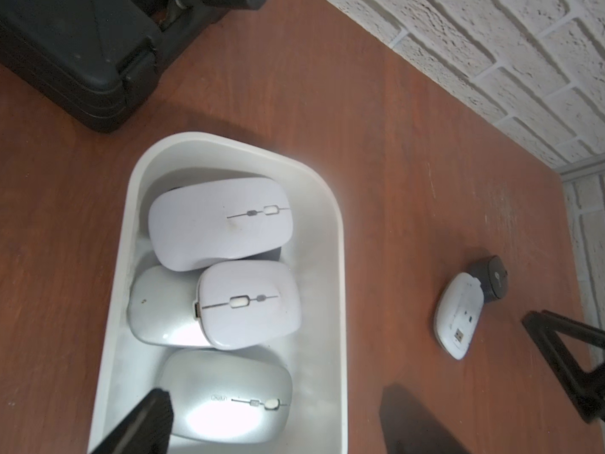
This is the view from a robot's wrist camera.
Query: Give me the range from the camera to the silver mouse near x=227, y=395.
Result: Looks like 20.3cm.
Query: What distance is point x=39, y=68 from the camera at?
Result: 16.6cm.
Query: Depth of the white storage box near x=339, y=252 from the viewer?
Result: The white storage box near x=339, y=252 sits about 23.7cm away.
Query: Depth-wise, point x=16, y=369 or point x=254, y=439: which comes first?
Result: Point x=16, y=369 is closest.
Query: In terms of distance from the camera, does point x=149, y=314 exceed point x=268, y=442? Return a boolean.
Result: false
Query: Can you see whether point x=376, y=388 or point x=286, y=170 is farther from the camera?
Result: The more distant is point x=376, y=388.
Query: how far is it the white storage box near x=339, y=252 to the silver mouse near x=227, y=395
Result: I get 13.2cm.
